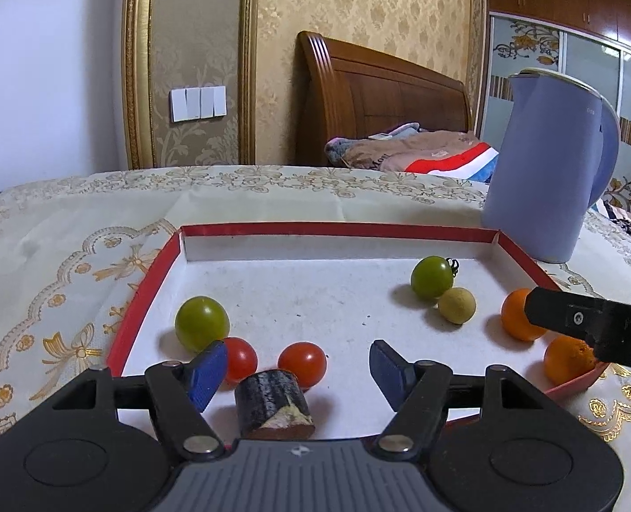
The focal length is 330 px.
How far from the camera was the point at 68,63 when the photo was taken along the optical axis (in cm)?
56.1

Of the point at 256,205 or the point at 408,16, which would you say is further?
the point at 408,16

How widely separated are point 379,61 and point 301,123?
0.550 meters

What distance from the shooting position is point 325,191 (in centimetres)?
47.7

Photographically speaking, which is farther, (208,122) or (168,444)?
(208,122)

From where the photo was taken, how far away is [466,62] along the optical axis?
2.232m

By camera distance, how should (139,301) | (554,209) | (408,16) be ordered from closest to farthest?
(139,301) < (554,209) < (408,16)

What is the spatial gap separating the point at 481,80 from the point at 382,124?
6.426ft

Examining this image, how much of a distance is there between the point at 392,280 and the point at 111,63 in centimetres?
88.8

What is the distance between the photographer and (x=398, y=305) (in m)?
0.254

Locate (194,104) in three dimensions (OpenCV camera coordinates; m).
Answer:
(-0.330, -0.422, 0.810)

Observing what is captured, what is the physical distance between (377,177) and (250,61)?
63.3cm

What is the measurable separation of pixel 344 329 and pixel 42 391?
0.213 metres

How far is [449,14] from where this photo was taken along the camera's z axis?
5.841ft

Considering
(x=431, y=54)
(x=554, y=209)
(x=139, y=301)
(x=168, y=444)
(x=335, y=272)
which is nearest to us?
(x=168, y=444)

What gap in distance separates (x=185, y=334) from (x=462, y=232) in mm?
270

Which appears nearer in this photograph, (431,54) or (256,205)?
(256,205)

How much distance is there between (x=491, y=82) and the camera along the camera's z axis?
2.862 meters

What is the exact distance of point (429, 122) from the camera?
175.9 cm

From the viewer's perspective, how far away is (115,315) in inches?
8.32

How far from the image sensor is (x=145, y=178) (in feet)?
1.622

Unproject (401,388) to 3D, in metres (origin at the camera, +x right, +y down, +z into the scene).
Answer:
(0.029, 0.043, 0.100)

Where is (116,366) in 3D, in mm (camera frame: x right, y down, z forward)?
(-104, 58, 145)
